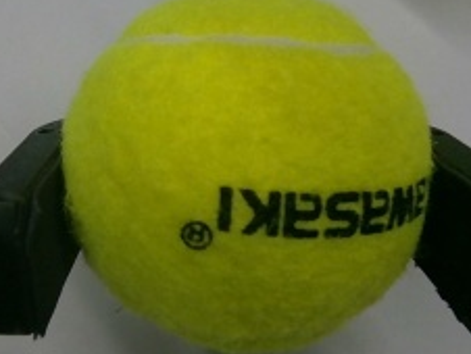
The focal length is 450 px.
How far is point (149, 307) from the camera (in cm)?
6.9
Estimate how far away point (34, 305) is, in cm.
6.8
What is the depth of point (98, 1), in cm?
16.5
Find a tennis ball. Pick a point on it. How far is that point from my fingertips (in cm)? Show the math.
Where the fingertips would meet: at (233, 146), depth ≈ 11.2 cm
Tennis ball: at (249, 136), depth ≈ 6.0 cm
Ahead = object depth - fingertip depth = 6.0 - 11.2 = -5.2 cm
Right of the fingertips ≈ -0.2 cm
Down from the fingertips ≈ -0.4 cm
Distance = sqrt(ahead^2 + right^2 + down^2) = sqrt((-5.2)^2 + (-0.2)^2 + (-0.4)^2) = 5.2 cm
